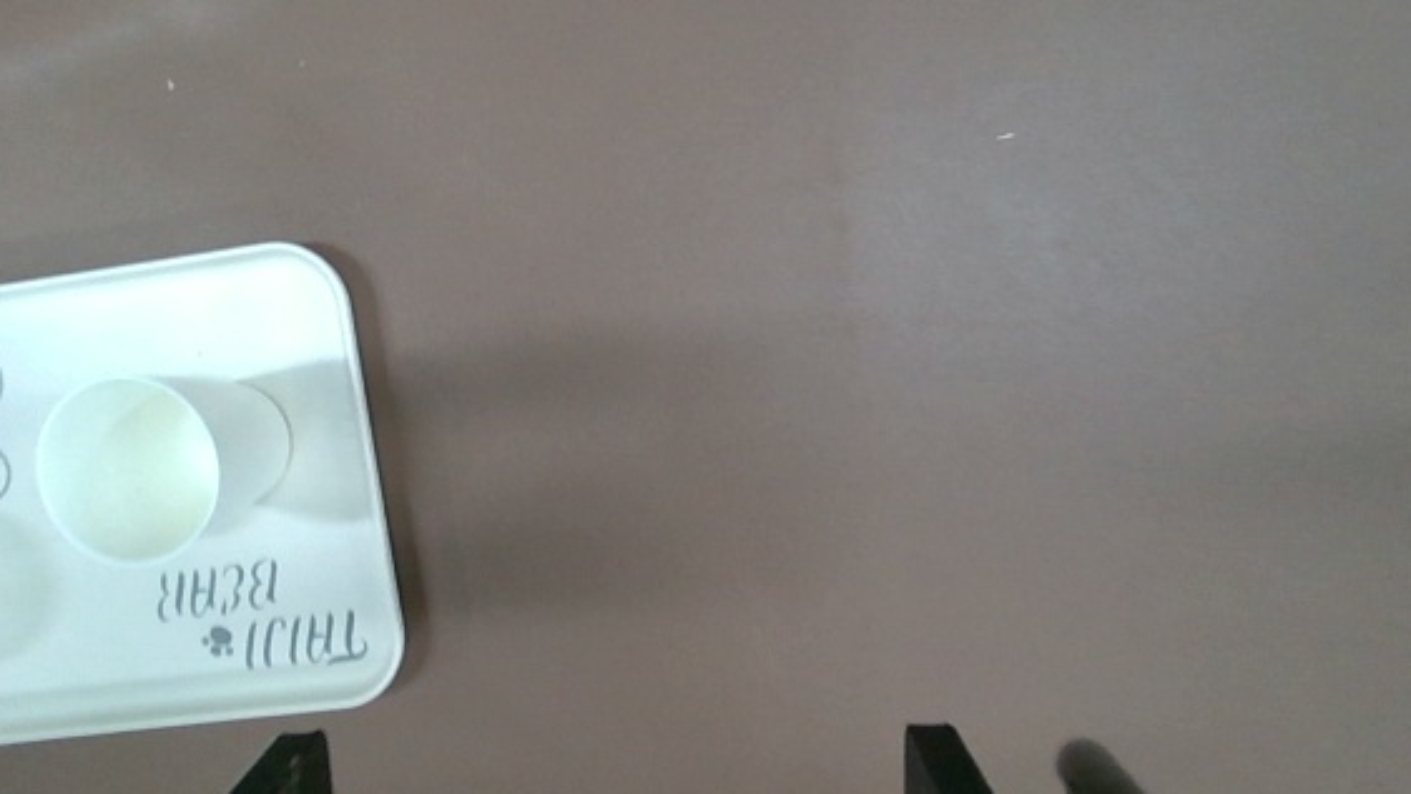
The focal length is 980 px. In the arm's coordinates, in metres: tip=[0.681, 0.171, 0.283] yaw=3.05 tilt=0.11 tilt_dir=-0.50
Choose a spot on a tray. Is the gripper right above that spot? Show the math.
Tray: at (277, 616)
Spot straight below the gripper: (716, 474)
Gap right in the picture ≈ -0.212 m
Gap up in the picture ≈ -0.071 m
Picture right, in the arm's axes = (cos(yaw), sin(yaw)) = (cos(3.05), sin(3.05)) = (-0.996, 0.091)
Picture up, in the arm's axes = (-sin(yaw), cos(yaw)) = (-0.091, -0.996)
Move = gap right × picture right + gap up × picture up = -0.212 × (-0.996, 0.091) + (-0.071) × (-0.091, -0.996) = (0.218, 0.051) m
Target = tip + move = (0.681, 0.171) + (0.218, 0.051) = (0.899, 0.222) m
Distance to move = √(0.218² + 0.051²) = 0.224 m
Lined up (within 0.02 m)? 0.224 ≥ 0.02, so no
